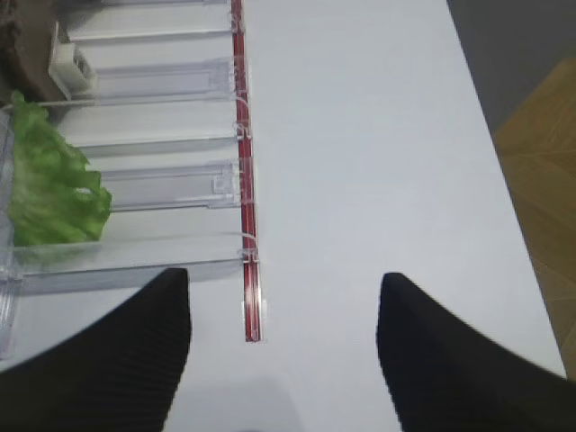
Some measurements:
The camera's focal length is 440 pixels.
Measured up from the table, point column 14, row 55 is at 8 cm.
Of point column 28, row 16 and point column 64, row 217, point column 64, row 217 is lower.
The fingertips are 18 cm off the table.
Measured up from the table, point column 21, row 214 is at 4 cm.
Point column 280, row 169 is 0 cm above the table.
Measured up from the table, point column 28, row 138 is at 8 cm.
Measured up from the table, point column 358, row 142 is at 0 cm.
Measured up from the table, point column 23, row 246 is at 2 cm.
